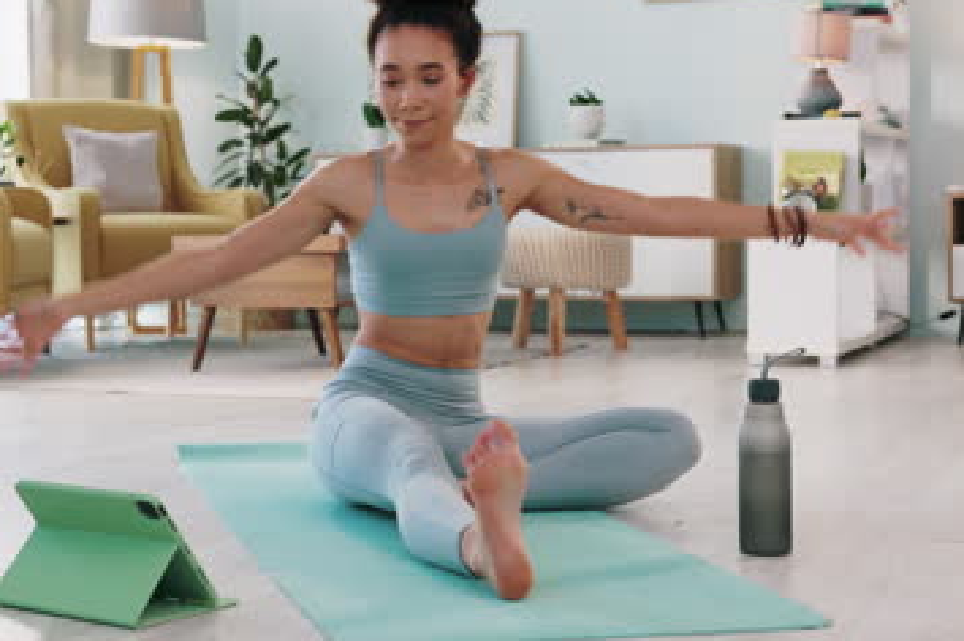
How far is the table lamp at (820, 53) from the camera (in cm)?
544.1
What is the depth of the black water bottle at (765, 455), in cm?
209.4
